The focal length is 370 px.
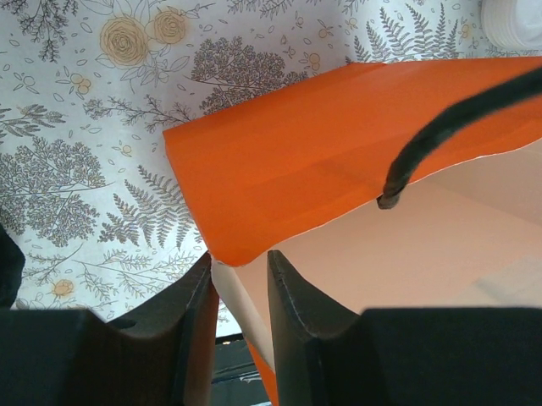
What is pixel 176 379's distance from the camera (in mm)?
61

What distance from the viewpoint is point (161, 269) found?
392 mm

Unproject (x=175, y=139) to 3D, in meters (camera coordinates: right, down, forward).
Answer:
(-0.078, -0.051, 0.293)

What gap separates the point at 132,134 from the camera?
0.333 meters

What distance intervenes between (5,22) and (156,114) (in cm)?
13.2

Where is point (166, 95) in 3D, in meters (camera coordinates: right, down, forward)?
(-0.097, -0.100, 0.331)

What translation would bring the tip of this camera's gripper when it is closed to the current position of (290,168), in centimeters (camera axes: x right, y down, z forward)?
(2.0, -3.7, 2.9)

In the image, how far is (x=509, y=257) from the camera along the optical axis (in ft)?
0.775

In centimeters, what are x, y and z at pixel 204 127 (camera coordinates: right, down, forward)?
(-5.7, -6.5, 30.8)

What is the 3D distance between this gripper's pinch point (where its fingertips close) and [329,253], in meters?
0.132

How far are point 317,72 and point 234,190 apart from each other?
0.246 meters

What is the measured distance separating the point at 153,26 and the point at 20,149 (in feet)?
0.520

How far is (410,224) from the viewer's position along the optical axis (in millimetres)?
285

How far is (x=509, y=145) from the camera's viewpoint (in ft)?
0.447

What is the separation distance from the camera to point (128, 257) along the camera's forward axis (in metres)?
0.373

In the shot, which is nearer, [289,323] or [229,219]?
[289,323]

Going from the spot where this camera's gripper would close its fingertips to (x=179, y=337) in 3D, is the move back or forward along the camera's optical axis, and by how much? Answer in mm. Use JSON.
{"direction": "back", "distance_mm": 84}

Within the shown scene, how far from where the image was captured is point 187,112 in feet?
1.126

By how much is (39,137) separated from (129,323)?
0.307m

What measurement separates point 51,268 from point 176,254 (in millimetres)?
125

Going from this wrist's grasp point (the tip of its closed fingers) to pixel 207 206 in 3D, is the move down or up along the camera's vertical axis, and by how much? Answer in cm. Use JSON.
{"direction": "up", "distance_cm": 1.9}

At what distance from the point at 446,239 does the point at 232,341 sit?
299 mm

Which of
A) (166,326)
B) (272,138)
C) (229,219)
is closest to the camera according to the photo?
(166,326)

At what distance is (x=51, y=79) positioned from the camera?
0.296m

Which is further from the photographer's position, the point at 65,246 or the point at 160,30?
the point at 65,246

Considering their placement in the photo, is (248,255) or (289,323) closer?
(289,323)

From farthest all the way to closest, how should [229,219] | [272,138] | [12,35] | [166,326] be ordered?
[12,35] → [272,138] → [229,219] → [166,326]
